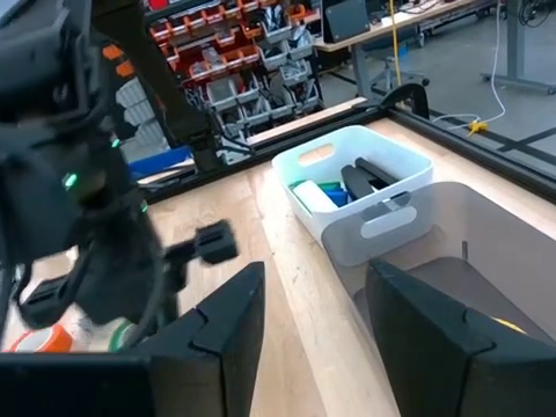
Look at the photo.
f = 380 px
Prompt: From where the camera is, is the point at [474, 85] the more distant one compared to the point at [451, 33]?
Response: No

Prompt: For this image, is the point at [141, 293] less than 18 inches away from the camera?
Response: Yes

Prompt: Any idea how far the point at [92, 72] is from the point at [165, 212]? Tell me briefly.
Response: Roughly 17.2 inches.

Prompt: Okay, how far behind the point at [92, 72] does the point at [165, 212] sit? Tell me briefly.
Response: About 16.4 inches further away.

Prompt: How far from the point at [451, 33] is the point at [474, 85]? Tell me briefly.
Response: Approximately 90.5 inches.

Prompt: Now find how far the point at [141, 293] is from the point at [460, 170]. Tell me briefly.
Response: Roughly 17.3 inches in a straight line.

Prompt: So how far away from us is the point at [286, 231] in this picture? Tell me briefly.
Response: Estimated at 20.1 inches.

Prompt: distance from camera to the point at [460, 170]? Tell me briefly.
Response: Depth: 20.0 inches.

